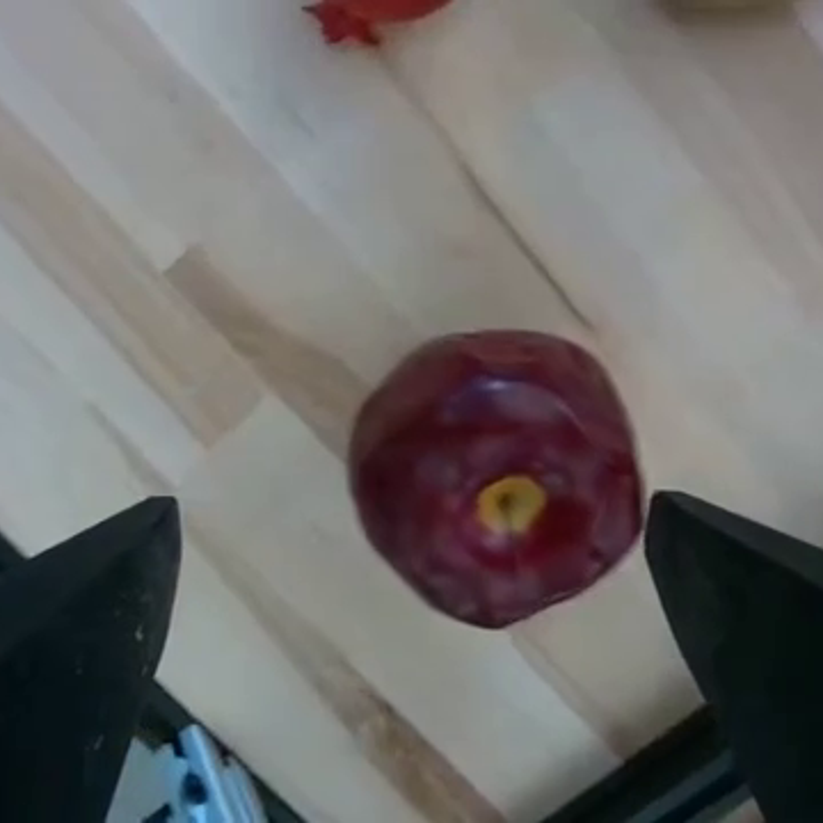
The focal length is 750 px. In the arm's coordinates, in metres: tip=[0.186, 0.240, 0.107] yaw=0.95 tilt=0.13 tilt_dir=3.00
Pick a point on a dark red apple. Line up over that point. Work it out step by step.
Dark red apple: at (497, 476)
Where the gripper would land: (426, 444)
Gap right in the image: about 0.015 m
Gap up in the image: about -0.005 m
Image right, in the arm's axes = (cos(yaw), sin(yaw)) = (cos(0.95), sin(0.95)) = (0.582, 0.813)
Image up, in the arm's axes = (-sin(yaw), cos(yaw)) = (-0.813, 0.582)
Move = gap right * image right + gap up * image up = 0.015 * (0.582, 0.813) + (-0.005) * (-0.813, 0.582) = (0.013, 0.009) m
Goal = tip + move = (0.186, 0.240) + (0.013, 0.009) = (0.199, 0.249) m
Distance to move = sqrt(0.013^2 + 0.009^2) = 0.016 m
Lined up already (within 0.02 m)? 0.016 < 0.02, so yes
